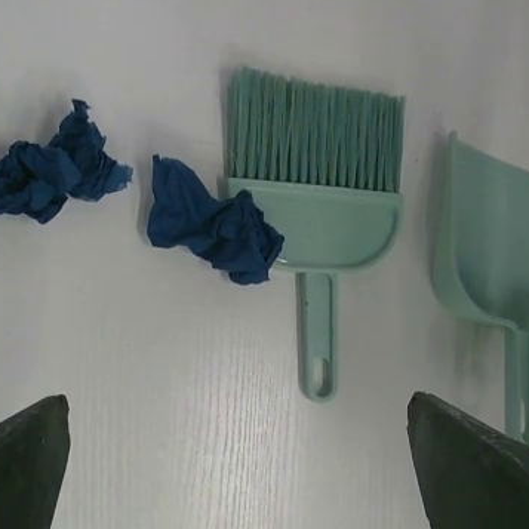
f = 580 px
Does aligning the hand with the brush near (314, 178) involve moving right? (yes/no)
yes
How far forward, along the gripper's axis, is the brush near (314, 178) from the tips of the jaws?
0.223 meters
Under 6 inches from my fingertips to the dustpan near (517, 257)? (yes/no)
no
